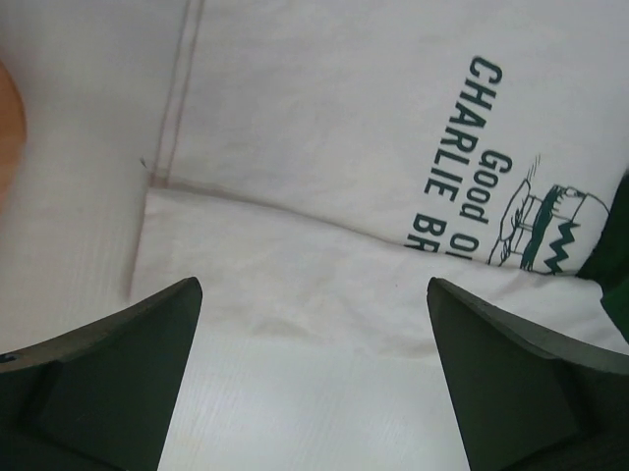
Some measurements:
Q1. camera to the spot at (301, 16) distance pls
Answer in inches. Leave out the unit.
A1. 9.5

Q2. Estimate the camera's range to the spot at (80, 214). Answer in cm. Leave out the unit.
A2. 24.5

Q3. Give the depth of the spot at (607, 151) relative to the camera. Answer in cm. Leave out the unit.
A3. 33.0

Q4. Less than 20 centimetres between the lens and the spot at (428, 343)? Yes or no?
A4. No.

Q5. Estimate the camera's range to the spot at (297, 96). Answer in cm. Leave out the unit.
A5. 25.5

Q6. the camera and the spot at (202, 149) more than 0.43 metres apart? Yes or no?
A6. No.

